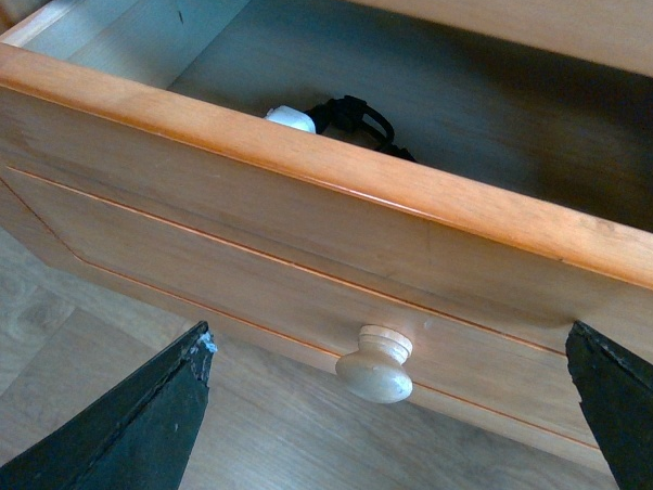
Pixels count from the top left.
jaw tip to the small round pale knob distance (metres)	0.03
